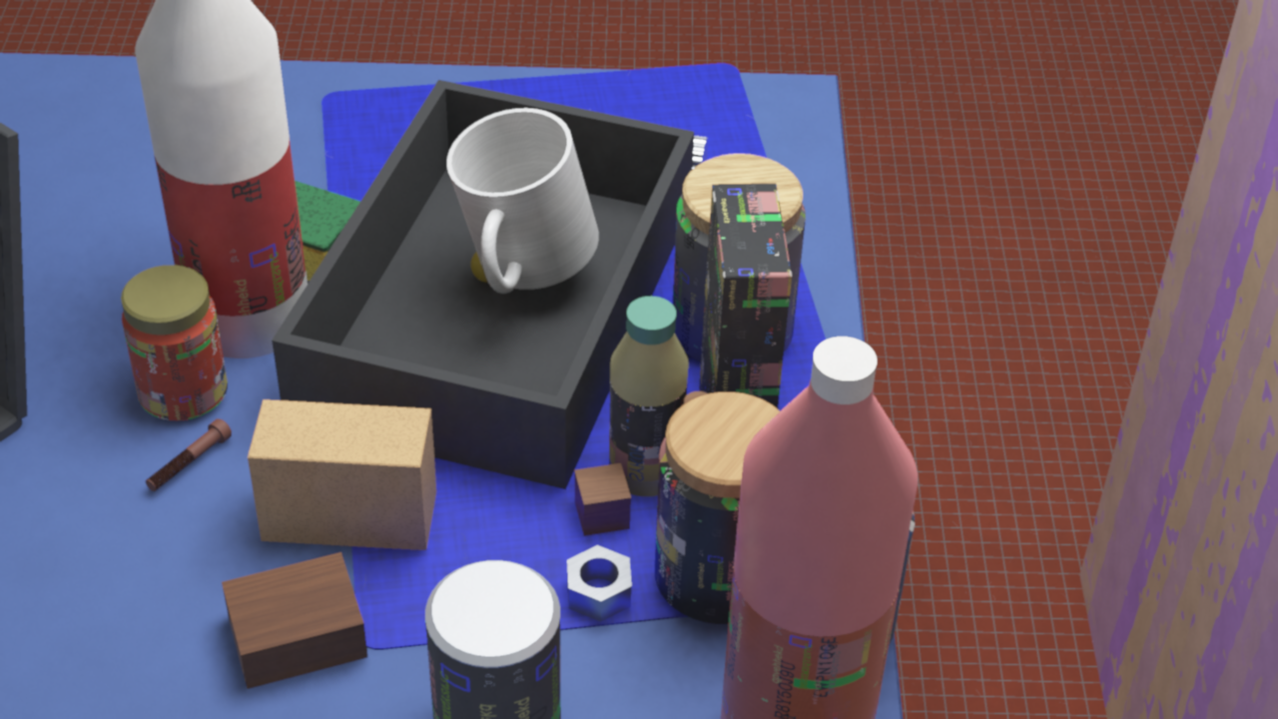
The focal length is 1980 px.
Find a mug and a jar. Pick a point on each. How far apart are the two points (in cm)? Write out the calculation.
Mug: pixel (530, 218), depth ≈ 133.2 cm
Jar: pixel (174, 343), depth ≈ 127.4 cm
Gap in the image plane ≈ 24.2 cm
Depth gap = 133.2 − 127.4 = 5.8 cm
Distance = √(gap in the image plane² + depth gap²) = √(24.2² + 5.8²) = 24.9 cm
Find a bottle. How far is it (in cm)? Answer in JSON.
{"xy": [645, 391], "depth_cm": 122.1}
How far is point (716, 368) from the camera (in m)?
1.230
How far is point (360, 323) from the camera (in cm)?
139.6
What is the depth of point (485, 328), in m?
1.395
